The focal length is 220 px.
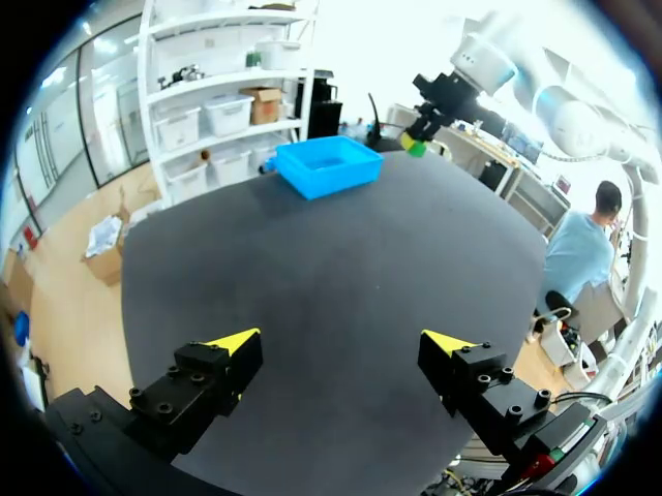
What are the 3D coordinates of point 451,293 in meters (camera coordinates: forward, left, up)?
(0.348, -0.198, -0.073)

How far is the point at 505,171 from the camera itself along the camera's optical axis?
1.760 metres

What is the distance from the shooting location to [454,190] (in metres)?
0.642

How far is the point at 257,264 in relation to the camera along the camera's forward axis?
325mm

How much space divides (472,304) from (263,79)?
2.055 metres

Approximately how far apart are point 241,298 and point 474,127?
2.934 metres

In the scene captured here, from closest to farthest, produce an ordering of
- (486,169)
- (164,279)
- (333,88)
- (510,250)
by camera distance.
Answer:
(164,279) < (510,250) < (333,88) < (486,169)

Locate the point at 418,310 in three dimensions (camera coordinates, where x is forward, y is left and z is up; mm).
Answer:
(318, -122, -90)

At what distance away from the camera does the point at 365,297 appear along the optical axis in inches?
12.62

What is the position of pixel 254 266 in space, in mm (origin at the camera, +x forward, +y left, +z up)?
(322, 133, -20)

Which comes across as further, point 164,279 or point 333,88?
point 333,88

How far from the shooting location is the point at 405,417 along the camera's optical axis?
8.09 inches

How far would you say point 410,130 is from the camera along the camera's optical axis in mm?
334

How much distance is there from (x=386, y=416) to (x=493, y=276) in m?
0.374

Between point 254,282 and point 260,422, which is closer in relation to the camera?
point 260,422

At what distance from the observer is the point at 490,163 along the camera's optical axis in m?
1.879

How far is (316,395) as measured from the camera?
0.712 ft

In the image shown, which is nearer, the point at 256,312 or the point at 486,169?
the point at 256,312

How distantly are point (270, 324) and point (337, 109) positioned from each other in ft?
6.249

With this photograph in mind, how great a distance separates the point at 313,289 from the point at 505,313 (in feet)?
1.225

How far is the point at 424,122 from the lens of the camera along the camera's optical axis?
309mm

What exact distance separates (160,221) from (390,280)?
0.476 meters

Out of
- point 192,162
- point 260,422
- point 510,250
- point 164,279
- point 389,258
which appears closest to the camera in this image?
point 260,422
